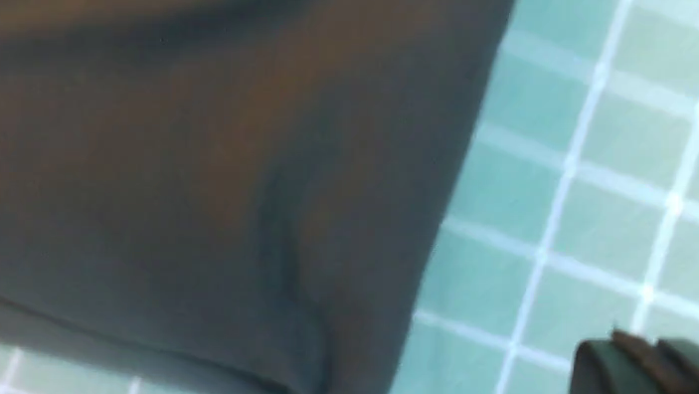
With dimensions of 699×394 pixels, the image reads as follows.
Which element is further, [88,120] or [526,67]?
[526,67]

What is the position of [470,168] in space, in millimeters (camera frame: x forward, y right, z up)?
(382, 51, 12)

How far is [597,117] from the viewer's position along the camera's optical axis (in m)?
0.39

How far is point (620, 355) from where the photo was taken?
106 mm

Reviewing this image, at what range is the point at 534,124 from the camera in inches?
15.18

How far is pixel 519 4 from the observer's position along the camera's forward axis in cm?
38.4

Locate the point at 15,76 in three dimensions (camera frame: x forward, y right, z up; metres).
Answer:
(0.306, -0.115, 0.042)

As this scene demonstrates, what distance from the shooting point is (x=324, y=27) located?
326 millimetres

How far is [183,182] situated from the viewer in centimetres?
31.2

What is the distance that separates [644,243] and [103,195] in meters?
0.23

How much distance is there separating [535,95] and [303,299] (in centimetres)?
13.8

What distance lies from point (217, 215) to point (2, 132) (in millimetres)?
78

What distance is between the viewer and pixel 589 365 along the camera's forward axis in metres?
0.10

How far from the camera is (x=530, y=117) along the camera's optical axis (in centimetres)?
38.5

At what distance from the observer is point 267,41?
1.062 feet

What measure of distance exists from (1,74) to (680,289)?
28.7 centimetres

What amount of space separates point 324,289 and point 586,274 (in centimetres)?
12.5

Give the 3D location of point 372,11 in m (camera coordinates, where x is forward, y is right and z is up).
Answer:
(0.328, 0.008, 0.068)

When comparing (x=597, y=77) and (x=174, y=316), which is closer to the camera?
(x=174, y=316)

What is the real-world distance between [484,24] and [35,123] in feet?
0.55

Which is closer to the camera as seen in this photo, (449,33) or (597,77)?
(449,33)
